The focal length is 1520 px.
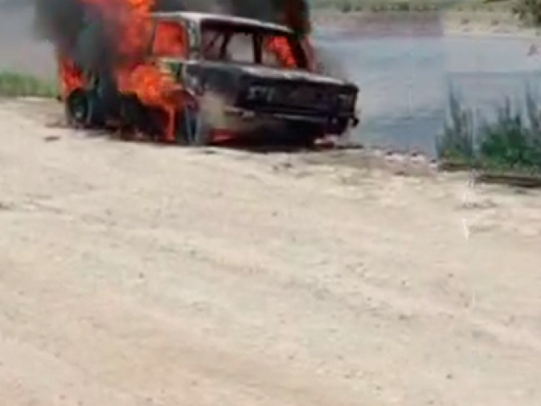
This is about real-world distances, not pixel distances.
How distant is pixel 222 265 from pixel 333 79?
336 inches

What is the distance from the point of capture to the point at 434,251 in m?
9.87

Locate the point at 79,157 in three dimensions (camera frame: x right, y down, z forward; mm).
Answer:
(-1935, -466, 15503)

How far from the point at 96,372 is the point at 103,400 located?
0.45 m

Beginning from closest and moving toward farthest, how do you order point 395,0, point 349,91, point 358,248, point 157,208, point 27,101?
point 358,248, point 157,208, point 349,91, point 27,101, point 395,0

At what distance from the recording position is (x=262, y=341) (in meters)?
7.36

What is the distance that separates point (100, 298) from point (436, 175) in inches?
269

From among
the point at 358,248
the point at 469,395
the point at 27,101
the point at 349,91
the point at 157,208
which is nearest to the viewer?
the point at 469,395

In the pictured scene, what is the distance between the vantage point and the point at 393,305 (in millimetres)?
8123

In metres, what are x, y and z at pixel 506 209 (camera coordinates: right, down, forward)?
(1.86, 0.05, 11.96)

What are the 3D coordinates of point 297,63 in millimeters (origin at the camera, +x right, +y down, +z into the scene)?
(333, -1694, 18504)

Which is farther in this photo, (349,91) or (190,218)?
(349,91)

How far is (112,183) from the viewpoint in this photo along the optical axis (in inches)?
520

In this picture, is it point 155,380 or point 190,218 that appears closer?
point 155,380

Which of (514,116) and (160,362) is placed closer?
(160,362)

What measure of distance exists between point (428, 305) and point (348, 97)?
9409mm

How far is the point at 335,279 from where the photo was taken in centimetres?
884

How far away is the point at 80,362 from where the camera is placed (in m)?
6.98

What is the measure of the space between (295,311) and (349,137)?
12444 millimetres

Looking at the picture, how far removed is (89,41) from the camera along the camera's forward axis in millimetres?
19320

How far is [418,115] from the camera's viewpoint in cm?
2632

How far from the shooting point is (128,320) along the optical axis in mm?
7797

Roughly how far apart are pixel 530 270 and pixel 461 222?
2.03 meters
